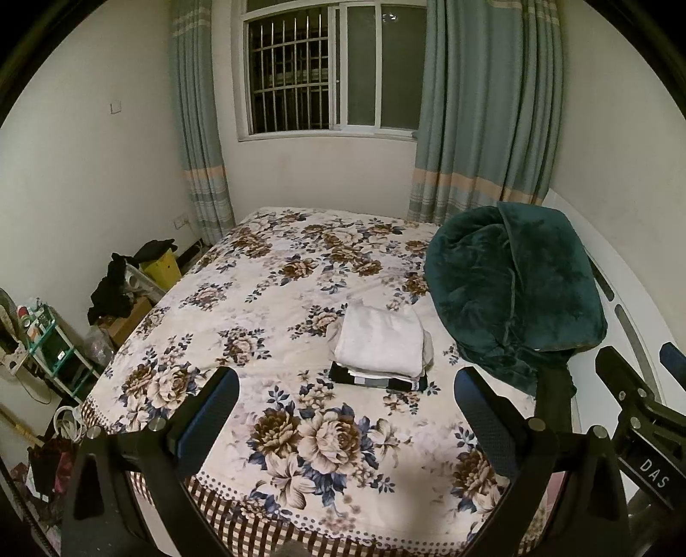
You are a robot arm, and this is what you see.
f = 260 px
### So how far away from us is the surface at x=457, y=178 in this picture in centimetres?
139 cm

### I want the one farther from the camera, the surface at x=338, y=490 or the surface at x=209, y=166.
the surface at x=209, y=166

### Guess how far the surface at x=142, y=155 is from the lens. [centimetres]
130 cm

